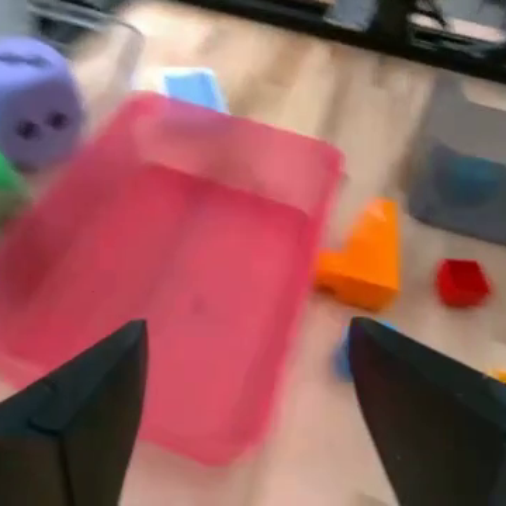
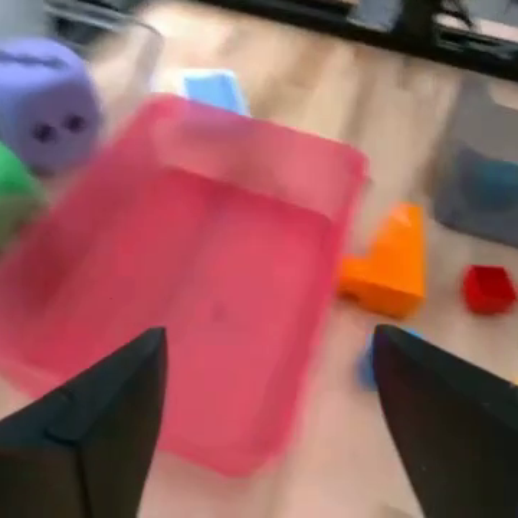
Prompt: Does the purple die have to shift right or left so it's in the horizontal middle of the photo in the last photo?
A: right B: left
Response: A: right

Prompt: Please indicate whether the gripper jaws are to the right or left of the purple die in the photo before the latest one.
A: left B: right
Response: B: right

